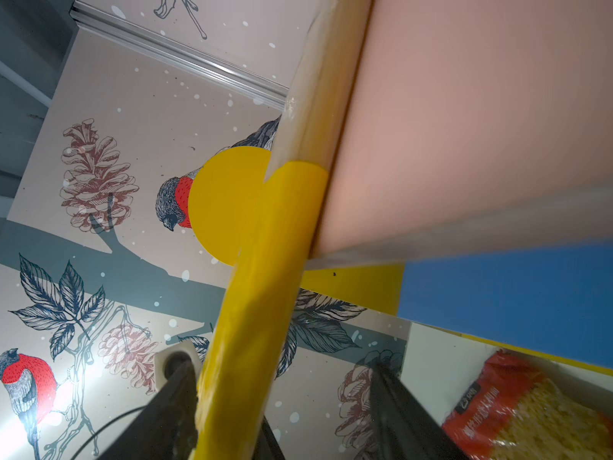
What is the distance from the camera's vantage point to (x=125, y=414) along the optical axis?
0.539 m

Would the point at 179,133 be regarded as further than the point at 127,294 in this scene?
Yes

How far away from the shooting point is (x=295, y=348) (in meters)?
0.641

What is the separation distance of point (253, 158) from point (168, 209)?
0.942 feet

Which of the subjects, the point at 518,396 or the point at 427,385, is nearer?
the point at 518,396

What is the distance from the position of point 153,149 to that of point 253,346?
638 millimetres

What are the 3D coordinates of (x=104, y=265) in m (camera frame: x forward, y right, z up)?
(0.544, -0.460, -0.074)

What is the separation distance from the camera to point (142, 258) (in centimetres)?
56.6

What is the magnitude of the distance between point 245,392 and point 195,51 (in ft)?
2.293

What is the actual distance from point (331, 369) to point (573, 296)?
518mm

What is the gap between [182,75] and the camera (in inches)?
23.57

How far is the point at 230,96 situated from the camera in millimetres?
627

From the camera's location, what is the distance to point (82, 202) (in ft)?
1.764

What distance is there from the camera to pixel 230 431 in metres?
0.086

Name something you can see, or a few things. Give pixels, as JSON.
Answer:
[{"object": "pack", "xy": [263, 298]}]

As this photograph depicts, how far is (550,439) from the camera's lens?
12.35 inches

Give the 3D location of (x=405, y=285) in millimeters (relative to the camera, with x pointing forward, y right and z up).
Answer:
(475, 171, -90)

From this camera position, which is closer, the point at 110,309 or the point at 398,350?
the point at 110,309
